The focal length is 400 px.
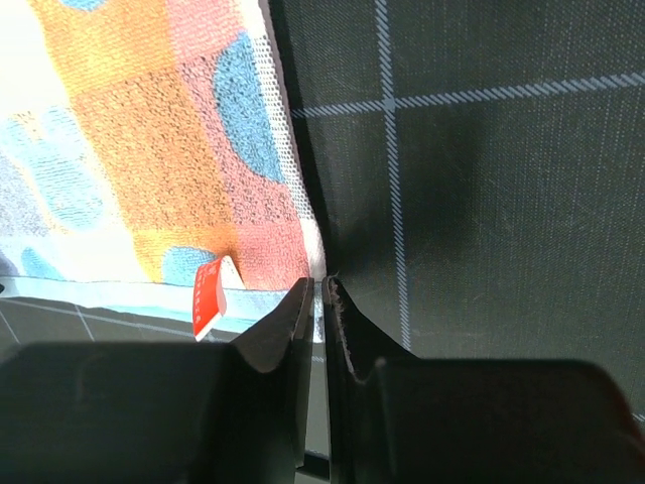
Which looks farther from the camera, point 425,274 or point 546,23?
point 425,274

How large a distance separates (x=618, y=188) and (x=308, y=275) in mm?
103

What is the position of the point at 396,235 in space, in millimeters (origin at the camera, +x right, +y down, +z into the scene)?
(25, -2, 138)

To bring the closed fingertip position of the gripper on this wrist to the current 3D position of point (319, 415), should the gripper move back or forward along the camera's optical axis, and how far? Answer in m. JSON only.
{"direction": "forward", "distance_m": 0.052}

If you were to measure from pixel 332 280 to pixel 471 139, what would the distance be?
0.067 metres

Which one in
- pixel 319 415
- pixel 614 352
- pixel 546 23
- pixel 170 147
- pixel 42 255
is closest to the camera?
pixel 546 23

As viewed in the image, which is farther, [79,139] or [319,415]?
[319,415]

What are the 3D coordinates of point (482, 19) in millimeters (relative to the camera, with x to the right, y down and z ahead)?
(41, -57, 101)

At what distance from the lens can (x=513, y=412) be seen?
1.23 inches

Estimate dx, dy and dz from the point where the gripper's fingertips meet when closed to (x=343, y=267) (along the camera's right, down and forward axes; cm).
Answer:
(1.0, -0.8, 0.4)

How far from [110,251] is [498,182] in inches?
7.07

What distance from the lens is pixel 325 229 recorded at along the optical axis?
14.9 cm

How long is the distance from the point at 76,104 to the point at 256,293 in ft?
0.349

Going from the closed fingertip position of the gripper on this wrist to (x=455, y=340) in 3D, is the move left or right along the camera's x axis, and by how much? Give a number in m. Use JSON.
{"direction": "right", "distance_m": 0.052}

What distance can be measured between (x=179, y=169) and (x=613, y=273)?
0.495 ft

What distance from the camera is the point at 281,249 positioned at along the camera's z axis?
154 millimetres

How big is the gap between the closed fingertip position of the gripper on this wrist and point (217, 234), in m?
0.048

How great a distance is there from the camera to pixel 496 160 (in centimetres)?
11.4

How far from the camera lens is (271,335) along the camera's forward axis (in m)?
0.090

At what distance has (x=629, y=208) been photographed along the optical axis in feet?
0.350

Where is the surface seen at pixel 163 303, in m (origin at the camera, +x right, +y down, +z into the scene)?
(-0.082, 0.031, 0.200)

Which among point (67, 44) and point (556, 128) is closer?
point (556, 128)

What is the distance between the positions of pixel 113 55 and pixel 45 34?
33mm

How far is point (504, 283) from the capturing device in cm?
13.1

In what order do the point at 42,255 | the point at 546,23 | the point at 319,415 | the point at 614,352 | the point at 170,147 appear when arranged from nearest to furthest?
the point at 546,23, the point at 614,352, the point at 170,147, the point at 319,415, the point at 42,255

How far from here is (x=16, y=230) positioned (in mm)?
224

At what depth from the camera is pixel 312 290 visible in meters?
0.144
